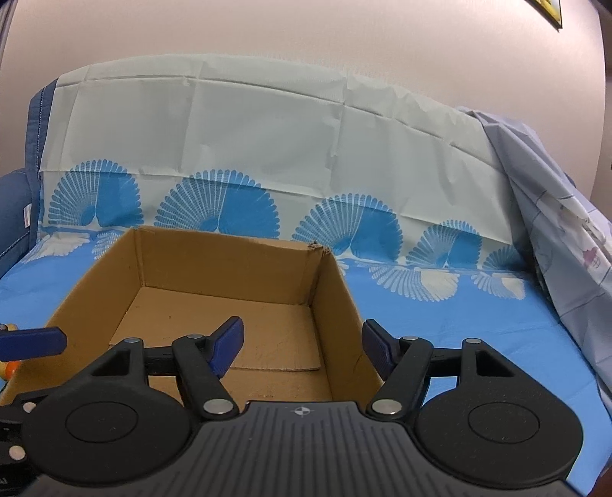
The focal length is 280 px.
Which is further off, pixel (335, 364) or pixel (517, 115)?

Between pixel (335, 364) and pixel (517, 115), the one lying at greater depth is pixel (517, 115).

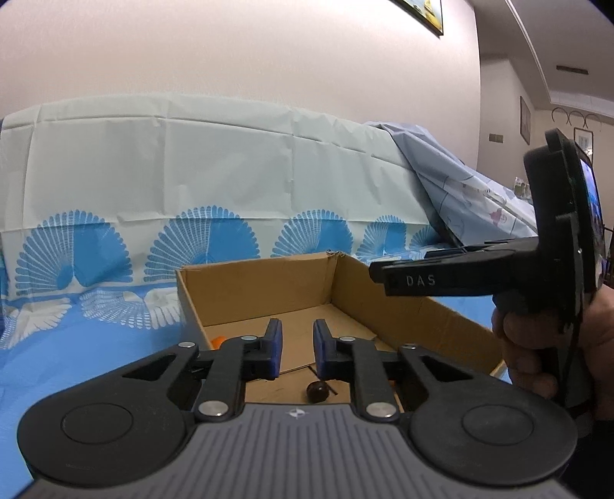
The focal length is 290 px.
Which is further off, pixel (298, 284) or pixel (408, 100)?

Between pixel (298, 284) and pixel (408, 100), the one lying at greater depth is pixel (408, 100).

